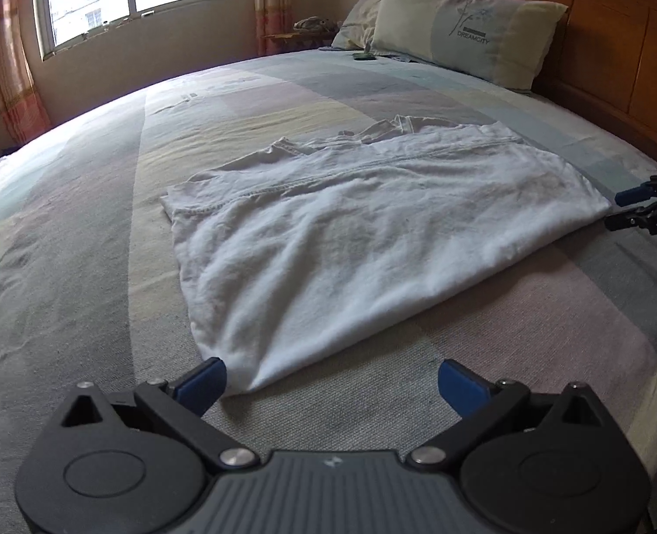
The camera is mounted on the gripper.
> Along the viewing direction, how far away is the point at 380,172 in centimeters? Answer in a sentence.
Measured from the camera, the point at 380,172 is 33.7 cm away.
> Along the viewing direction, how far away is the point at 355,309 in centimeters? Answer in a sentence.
Measured from the camera, the point at 355,309 is 20.8 cm away.
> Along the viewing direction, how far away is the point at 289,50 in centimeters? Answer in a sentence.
Measured from the camera, the point at 289,50 is 176.9 cm away.
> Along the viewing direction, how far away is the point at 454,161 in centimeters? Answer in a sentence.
Measured from the camera, the point at 454,161 is 36.5 cm away.
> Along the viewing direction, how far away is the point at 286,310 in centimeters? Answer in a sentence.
Measured from the camera, the point at 286,310 is 20.9 cm away.
